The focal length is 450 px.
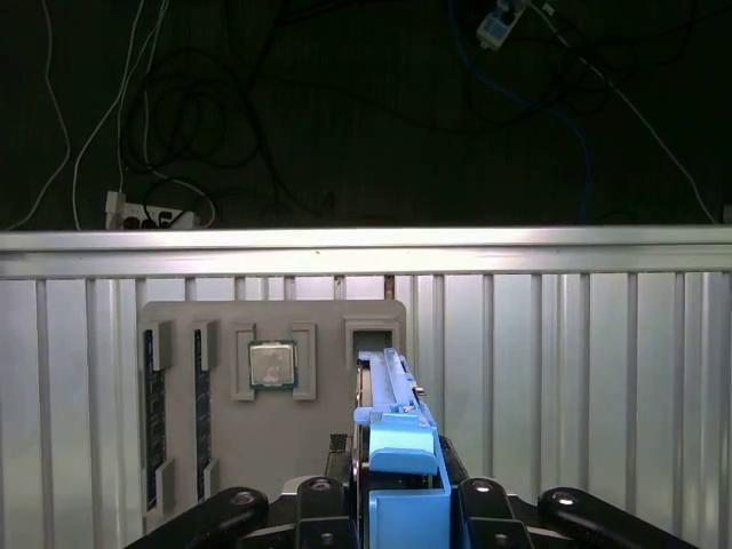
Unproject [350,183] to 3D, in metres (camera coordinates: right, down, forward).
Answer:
(-0.041, -0.256, 1.193)

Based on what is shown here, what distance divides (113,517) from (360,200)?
3.090 ft

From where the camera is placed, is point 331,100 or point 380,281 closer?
point 380,281

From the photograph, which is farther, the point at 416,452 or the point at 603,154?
the point at 603,154

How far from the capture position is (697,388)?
372mm

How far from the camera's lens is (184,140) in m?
1.19

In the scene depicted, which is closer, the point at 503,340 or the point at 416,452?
the point at 416,452

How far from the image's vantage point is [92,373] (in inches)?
14.27

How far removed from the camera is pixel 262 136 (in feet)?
3.90

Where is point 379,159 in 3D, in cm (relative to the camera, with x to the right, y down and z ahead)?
(3.4, -31.9, 119.2)

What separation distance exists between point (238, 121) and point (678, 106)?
1.18 metres

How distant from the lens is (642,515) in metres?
0.37

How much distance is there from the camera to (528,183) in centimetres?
120.2

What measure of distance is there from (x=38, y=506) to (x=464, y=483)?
0.41 meters

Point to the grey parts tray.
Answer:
[326,439]

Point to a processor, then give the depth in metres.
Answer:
[272,364], 0.343 metres

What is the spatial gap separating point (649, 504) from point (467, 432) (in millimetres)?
166

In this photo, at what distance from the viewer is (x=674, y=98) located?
120.0 cm

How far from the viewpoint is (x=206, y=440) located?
0.35m

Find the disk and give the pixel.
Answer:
[395, 429]
